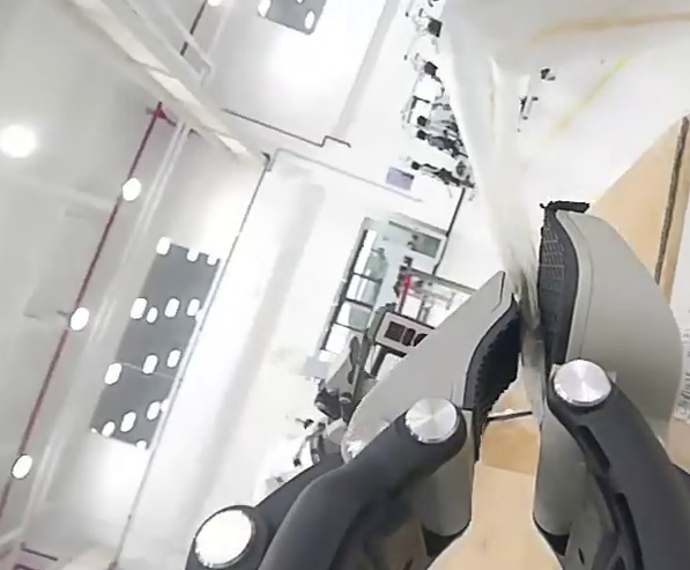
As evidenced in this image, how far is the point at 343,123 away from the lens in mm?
5934

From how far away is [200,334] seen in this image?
596.8 cm

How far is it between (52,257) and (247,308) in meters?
1.637

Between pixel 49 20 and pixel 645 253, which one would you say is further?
pixel 49 20

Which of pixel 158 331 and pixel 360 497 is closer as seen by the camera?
pixel 360 497

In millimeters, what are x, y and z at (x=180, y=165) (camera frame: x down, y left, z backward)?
(-1130, 1611, -6147)

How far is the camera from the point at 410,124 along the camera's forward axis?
5.706 metres

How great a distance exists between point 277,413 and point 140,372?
51.96 inches

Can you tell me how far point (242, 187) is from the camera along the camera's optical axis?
6103 mm

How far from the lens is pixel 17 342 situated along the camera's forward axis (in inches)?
208.98

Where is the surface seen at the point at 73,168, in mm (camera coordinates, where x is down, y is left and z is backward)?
(-943, 2219, -5315)

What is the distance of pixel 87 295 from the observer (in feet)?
19.260

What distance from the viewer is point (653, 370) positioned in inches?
3.51

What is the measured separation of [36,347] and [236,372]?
159.7 cm

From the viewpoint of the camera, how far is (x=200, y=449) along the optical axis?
5878 mm

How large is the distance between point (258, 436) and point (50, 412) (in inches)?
69.82

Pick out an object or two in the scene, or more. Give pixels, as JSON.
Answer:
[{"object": "thin pale strip", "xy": [483, 123]}]

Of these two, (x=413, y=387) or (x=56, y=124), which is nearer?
(x=413, y=387)
